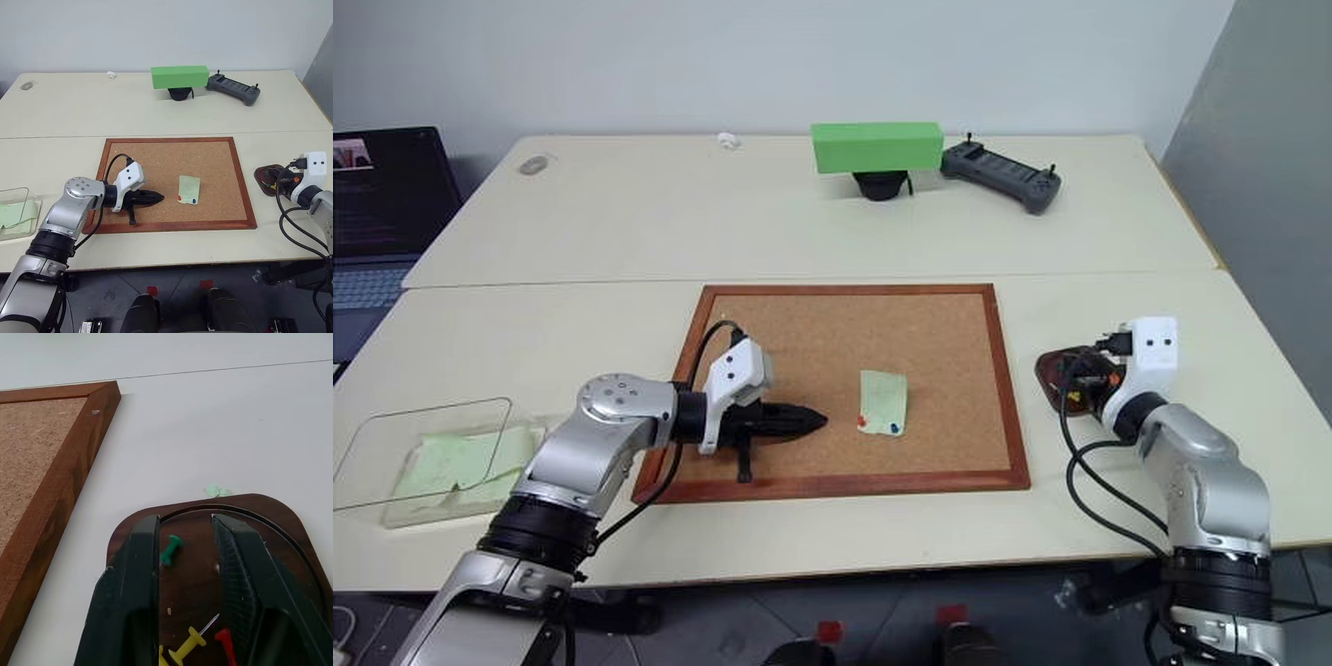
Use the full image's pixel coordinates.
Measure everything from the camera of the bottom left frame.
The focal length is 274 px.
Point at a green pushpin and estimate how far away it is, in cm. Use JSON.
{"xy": [171, 549], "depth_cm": 12.7}
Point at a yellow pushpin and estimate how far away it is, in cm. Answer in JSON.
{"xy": [191, 644], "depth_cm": 10.4}
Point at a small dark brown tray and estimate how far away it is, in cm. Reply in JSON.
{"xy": [286, 520], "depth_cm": 12.8}
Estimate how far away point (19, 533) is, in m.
0.142
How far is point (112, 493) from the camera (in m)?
0.168
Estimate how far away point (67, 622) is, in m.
0.123
